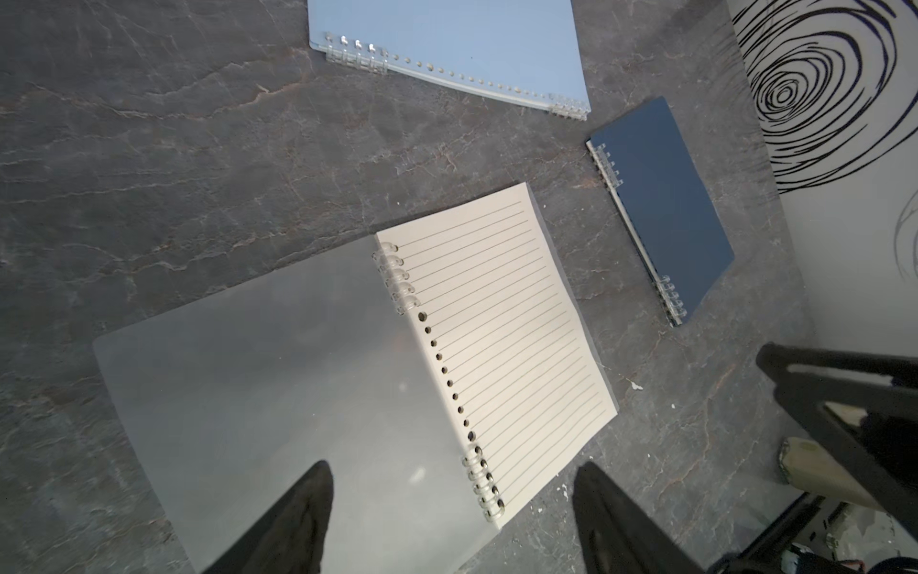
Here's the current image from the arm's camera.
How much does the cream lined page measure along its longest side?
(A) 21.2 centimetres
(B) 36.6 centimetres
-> (A) 21.2 centimetres
